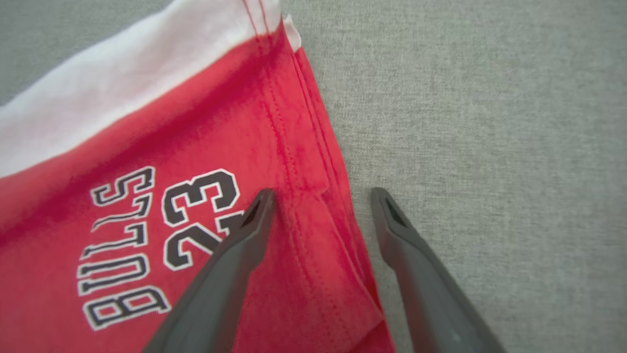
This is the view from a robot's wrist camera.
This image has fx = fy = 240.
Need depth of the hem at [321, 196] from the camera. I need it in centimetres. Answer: About 9.5 cm.
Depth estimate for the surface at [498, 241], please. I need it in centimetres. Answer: About 9.1 cm.
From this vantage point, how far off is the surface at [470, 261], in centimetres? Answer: About 9.1 cm.
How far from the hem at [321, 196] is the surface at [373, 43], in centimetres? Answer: About 7.8 cm.
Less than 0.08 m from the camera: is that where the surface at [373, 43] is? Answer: No.
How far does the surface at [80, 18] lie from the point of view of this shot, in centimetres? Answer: About 13.8 cm.
